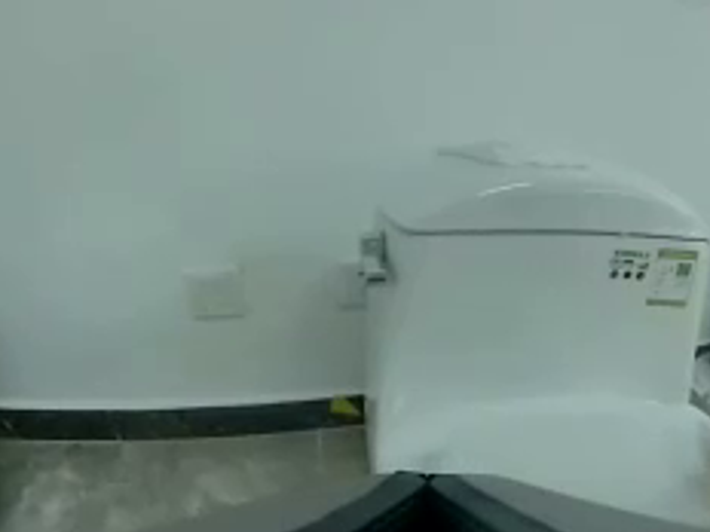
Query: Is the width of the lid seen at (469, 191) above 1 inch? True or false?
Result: True.
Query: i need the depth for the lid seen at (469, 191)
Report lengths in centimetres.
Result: 44.6 centimetres.
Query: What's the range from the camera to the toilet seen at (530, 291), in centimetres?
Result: 48.4 centimetres.
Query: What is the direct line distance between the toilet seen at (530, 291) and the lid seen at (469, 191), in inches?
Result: 5.2 inches.
